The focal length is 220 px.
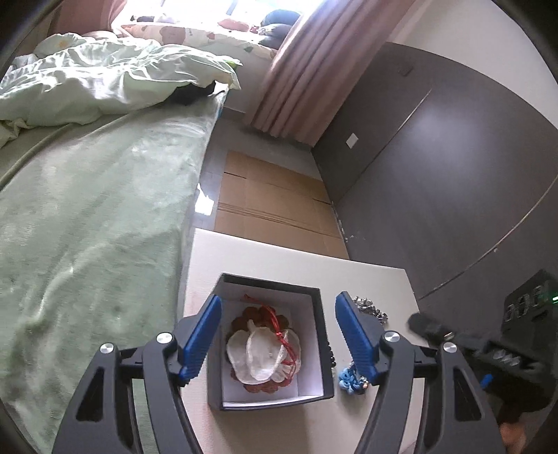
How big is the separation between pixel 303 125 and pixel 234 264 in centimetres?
152.0

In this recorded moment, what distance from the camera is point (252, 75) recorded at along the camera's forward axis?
1172 millimetres

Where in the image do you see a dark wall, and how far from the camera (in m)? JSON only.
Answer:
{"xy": [436, 175], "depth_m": 0.678}

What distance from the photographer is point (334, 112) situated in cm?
136.5

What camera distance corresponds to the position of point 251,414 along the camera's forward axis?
160 mm

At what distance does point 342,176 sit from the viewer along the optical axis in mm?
1285

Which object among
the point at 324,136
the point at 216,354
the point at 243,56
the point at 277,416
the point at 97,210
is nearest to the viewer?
the point at 216,354

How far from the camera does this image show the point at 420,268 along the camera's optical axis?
708 millimetres

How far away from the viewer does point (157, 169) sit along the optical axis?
0.965ft

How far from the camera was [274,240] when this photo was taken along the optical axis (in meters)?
0.944

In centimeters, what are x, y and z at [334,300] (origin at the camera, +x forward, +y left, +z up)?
(30.0, -8.2, -9.0)

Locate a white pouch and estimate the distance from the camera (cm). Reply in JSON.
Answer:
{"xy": [262, 353], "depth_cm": 17.6}

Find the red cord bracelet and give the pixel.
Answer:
[272, 317]

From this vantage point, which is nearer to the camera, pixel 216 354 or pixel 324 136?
pixel 216 354

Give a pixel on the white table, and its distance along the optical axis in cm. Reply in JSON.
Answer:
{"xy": [265, 258], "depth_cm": 28.8}

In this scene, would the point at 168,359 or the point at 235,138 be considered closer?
the point at 168,359

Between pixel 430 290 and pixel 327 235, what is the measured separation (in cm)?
61.6

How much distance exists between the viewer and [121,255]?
0.193m

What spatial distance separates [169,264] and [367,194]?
1062 mm

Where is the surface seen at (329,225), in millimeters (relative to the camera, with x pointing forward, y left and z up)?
(1194, -285, 79)

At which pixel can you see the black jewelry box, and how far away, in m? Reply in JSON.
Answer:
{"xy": [324, 335], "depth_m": 0.193}

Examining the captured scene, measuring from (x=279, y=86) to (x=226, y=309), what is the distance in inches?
56.96
